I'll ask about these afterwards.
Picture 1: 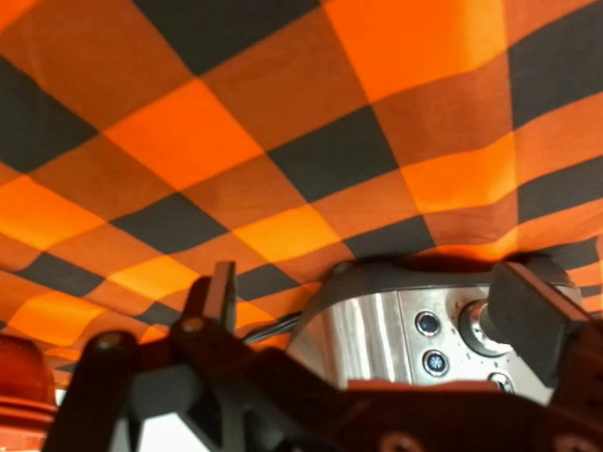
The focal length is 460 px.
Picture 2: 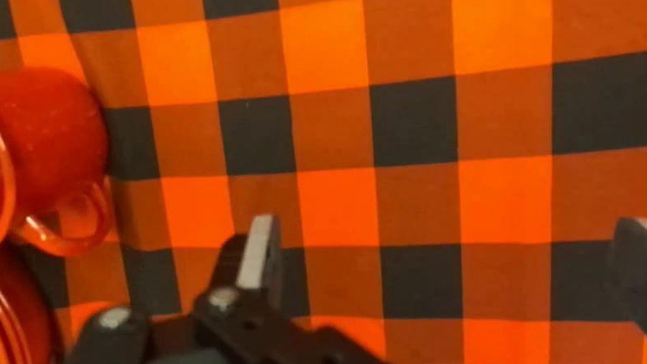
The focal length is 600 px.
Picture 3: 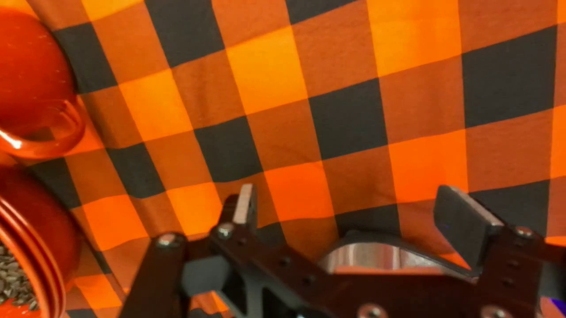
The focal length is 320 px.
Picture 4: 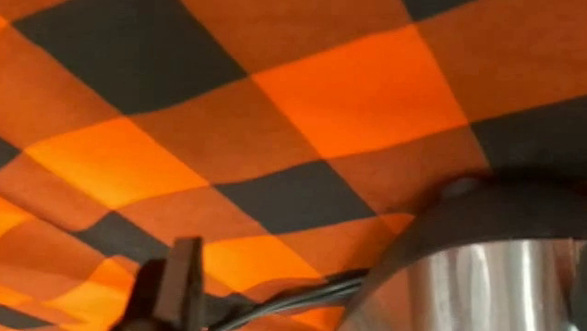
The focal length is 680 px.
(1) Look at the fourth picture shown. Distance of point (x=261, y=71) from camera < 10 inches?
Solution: Yes
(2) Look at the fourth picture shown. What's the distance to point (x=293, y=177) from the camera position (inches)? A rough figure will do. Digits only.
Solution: 8
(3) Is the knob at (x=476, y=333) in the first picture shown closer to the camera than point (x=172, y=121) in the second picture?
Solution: Yes
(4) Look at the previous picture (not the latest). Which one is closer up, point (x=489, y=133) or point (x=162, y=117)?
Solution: point (x=489, y=133)
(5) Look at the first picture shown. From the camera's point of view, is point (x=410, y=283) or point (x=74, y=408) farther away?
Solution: point (x=410, y=283)
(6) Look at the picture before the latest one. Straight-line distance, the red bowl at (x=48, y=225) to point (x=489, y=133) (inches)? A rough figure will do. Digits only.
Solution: 11
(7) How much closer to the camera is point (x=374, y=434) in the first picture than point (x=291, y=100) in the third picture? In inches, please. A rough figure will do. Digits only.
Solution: 5
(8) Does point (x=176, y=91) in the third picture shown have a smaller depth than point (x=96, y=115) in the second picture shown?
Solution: Yes
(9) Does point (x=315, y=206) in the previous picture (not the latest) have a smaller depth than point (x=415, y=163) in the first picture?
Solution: No
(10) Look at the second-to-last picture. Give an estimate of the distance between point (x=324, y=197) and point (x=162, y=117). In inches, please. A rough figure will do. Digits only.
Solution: 5
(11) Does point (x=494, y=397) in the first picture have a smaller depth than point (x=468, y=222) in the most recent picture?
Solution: Yes
